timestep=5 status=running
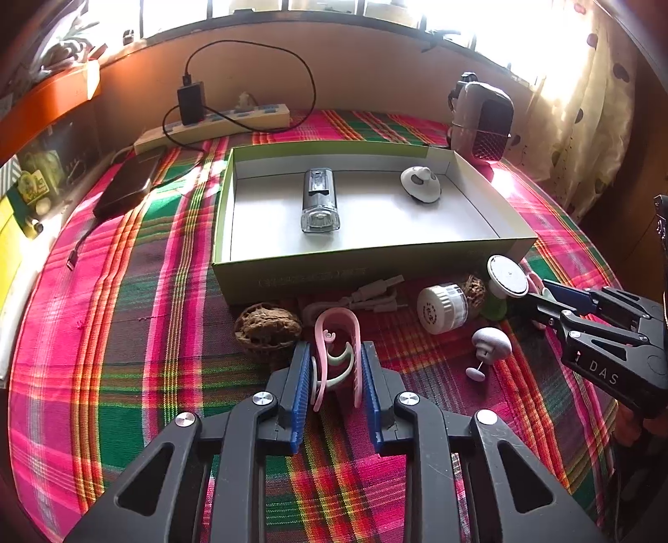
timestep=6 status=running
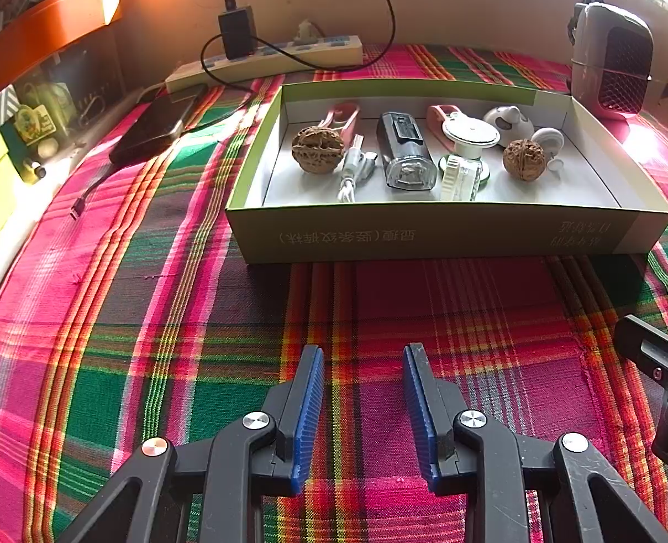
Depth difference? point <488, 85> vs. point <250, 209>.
7.7 cm
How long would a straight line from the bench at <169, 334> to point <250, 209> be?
7.0 cm
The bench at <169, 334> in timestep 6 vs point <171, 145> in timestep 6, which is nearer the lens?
the bench at <169, 334> in timestep 6
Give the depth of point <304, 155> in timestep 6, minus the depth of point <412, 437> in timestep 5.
12.6 cm
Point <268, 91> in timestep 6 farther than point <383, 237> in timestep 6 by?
17.4 cm
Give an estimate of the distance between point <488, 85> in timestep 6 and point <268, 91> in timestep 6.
22.1 cm
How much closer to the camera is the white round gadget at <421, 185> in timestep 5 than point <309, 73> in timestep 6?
12.7 cm
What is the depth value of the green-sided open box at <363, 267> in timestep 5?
14.1 cm
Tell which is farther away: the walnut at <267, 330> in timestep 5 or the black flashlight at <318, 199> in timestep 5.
the black flashlight
